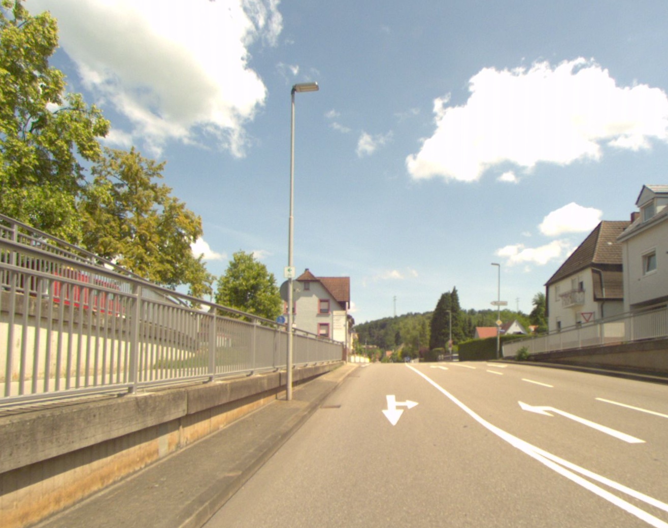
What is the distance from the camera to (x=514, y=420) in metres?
8.68

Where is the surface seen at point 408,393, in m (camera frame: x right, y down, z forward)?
(2.39, 4.13, 14.09)

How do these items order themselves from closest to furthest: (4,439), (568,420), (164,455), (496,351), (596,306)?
(4,439) → (164,455) → (568,420) → (596,306) → (496,351)

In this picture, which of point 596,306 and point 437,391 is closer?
point 437,391

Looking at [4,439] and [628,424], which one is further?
[628,424]

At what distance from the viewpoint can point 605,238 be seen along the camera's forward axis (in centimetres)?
3537

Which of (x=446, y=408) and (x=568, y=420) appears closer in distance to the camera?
(x=568, y=420)

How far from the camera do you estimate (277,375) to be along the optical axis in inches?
476

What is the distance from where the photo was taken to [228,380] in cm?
837

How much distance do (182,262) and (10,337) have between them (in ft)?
65.0

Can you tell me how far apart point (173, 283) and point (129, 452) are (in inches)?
777

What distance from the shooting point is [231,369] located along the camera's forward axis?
856cm

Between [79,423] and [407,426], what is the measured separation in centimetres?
603

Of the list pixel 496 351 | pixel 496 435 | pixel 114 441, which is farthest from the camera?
pixel 496 351

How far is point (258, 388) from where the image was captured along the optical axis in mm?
9610

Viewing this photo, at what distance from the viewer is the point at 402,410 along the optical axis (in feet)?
35.1

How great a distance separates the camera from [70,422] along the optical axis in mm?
4408

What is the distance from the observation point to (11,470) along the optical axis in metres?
3.30

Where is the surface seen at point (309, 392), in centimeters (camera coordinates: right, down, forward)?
(-76, 405, 1417)

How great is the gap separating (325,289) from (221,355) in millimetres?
47002

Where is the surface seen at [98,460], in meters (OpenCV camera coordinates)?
(-2.19, 1.84, 4.29)

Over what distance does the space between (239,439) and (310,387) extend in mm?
8431

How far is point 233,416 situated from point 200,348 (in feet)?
5.91
